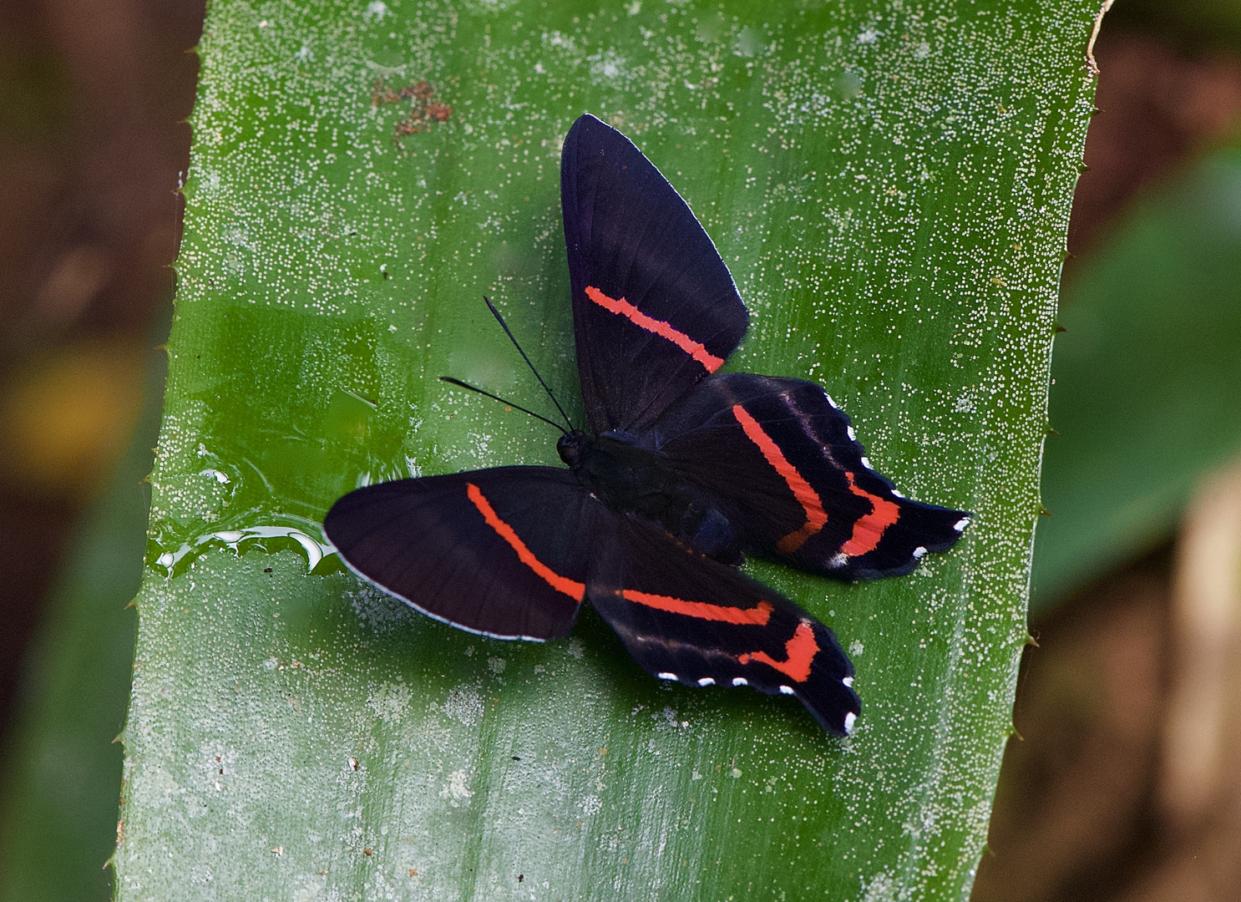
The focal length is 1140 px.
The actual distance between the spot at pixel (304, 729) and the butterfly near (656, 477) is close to 3 cm.
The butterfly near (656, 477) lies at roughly 7 cm from the camera.
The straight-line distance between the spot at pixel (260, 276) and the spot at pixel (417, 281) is 1 cm.
